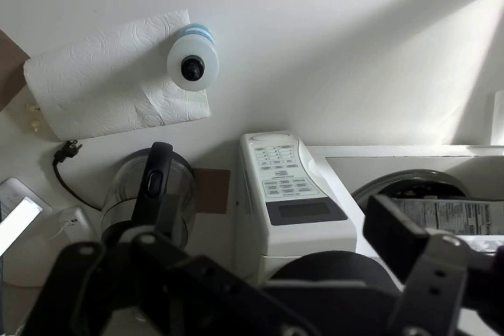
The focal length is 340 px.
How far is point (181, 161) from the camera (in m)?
0.634
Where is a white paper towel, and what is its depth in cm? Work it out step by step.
Pixel: (104, 90)
Opposite edges: (103, 32), (125, 130)
Apparent size = √((125 - 103)² + (130 - 32)²) = 100 px
Real size ≈ 16.9 cm
Depth = focal length × real size / apparent size = 340 × 16.9 / 100 = 57.5 cm
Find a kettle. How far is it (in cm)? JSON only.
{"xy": [150, 196], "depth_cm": 45.8}
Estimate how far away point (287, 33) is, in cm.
54.9
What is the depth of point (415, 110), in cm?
60.8
